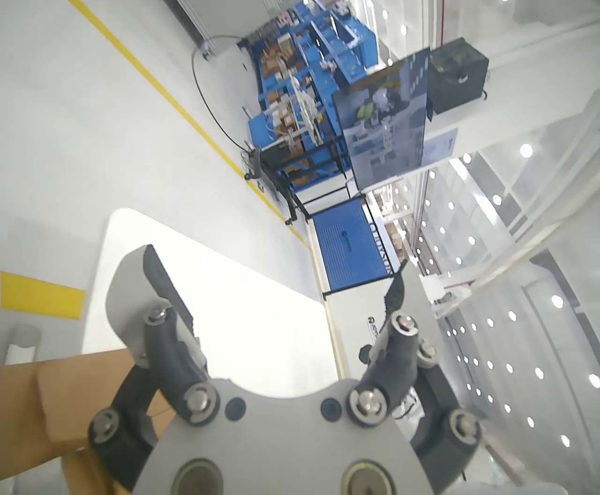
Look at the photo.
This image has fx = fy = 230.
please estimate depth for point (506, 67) Roughly 2.71 meters.
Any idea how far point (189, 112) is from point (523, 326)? Roughly 6.70 meters.
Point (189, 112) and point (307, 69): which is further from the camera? Point (307, 69).
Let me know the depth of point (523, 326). Roughly 4.24 meters.
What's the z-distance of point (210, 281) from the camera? Roughly 0.40 meters.
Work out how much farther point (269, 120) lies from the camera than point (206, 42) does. Roughly 0.99 meters.
